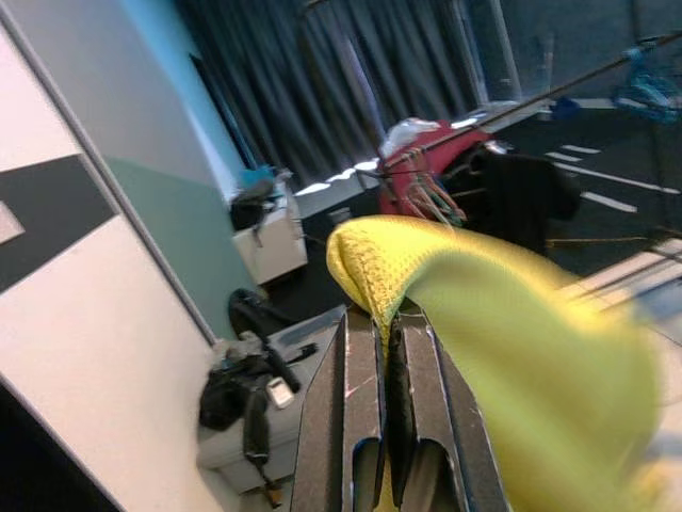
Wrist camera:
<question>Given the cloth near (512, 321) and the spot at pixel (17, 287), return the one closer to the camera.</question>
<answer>cloth near (512, 321)</answer>
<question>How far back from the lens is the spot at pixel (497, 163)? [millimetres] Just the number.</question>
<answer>1090</answer>
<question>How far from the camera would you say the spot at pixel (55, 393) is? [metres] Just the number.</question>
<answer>0.821</answer>
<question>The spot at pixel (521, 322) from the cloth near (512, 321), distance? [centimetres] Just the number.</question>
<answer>0.3</answer>
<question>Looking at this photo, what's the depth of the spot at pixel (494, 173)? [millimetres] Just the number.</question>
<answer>1099</answer>
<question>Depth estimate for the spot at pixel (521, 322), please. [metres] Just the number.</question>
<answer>0.124</answer>
